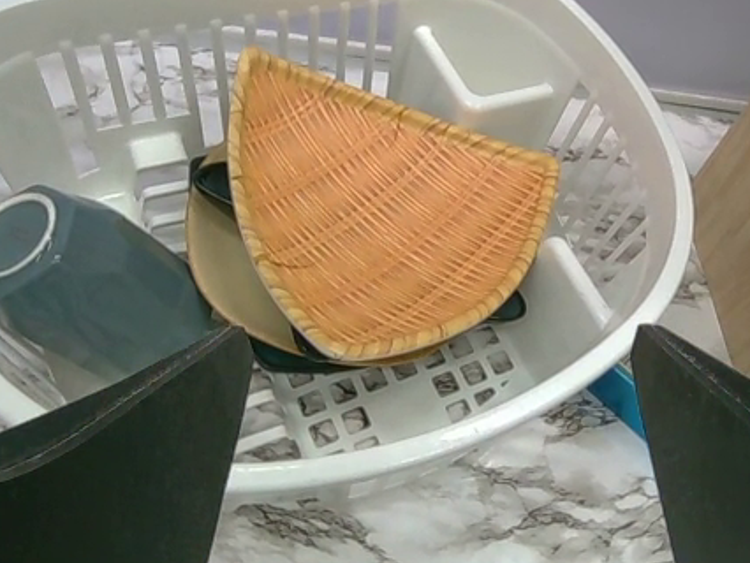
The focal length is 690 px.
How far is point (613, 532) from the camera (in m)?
0.446
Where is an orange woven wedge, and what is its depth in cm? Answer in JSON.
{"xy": [389, 220], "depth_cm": 46.1}
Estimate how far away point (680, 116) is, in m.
0.703
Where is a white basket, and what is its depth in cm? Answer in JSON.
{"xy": [73, 88], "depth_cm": 42.5}
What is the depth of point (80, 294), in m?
0.330
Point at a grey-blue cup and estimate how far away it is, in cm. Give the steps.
Pixel: (69, 275)
Endpoints: (53, 350), (127, 220)
Apparent size = sqrt((127 - 53)^2 + (350 - 220)^2) = 150 px
Actual size ≈ 7.4 cm
Depth = focal length * actual size / apparent size = 690 * 7.4 / 150 = 34.0 cm
